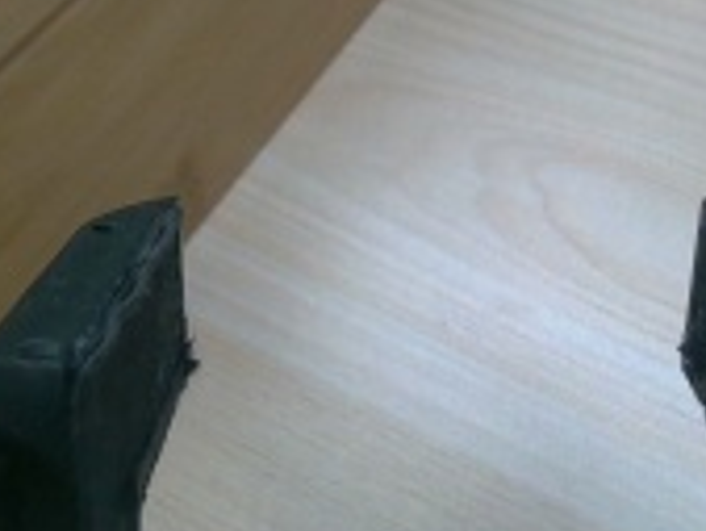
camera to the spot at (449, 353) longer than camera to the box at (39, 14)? yes
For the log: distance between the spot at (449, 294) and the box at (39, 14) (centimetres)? 10.0
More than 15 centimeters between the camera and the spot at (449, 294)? yes
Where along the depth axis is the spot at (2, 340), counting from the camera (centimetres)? 7.1
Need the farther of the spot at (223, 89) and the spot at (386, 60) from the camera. spot at (386, 60)
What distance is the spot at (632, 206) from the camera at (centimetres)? 20.1
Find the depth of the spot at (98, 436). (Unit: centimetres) 7.3
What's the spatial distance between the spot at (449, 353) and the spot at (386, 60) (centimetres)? 8.3
